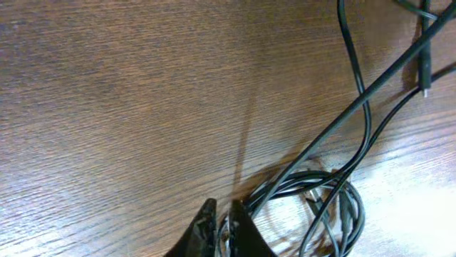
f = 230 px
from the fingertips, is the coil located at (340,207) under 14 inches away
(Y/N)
Y.
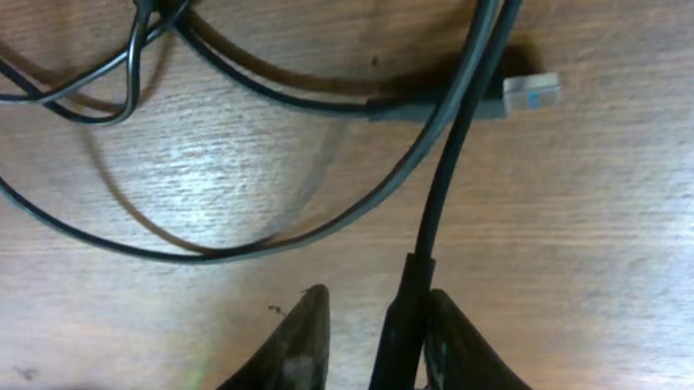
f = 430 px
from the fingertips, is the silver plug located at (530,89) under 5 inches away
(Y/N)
Y.
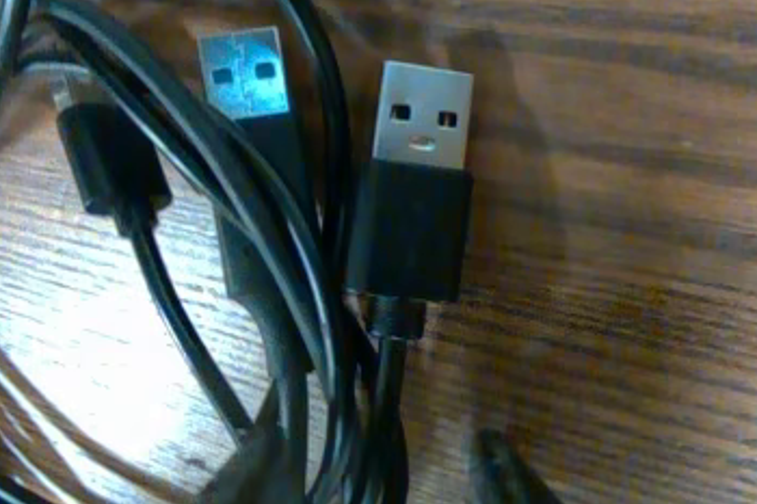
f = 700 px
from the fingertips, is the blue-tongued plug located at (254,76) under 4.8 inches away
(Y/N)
Y.
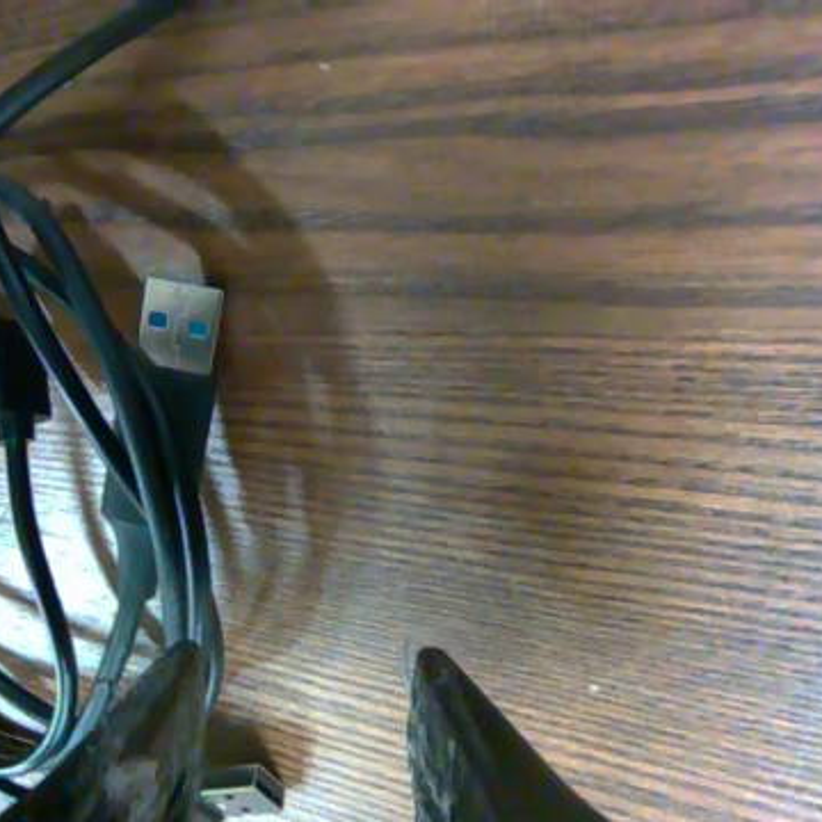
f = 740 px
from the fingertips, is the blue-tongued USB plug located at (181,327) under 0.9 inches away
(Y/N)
N.
